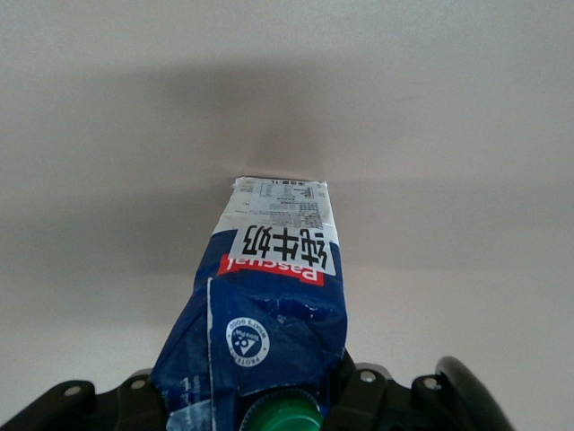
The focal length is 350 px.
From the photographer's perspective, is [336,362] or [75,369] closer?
[336,362]

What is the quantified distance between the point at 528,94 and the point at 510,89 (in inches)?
0.55

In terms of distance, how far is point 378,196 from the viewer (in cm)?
28.6

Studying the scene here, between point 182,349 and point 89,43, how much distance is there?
0.236 m

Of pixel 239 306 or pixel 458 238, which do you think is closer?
pixel 239 306

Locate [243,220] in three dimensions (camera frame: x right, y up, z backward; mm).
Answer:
(-24, -2, -183)

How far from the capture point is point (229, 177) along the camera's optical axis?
28.3 centimetres

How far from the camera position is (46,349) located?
384 mm

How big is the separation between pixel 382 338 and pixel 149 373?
11.42 inches

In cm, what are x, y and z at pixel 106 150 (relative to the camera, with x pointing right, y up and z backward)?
(-14.6, 5.3, -27.6)

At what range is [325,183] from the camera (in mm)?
277

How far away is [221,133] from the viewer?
267mm

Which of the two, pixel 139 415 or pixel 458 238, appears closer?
pixel 139 415

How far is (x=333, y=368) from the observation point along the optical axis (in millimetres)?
119

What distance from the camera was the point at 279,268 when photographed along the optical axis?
0.136 meters

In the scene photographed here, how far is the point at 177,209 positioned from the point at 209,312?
20.4cm

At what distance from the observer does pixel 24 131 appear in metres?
0.271
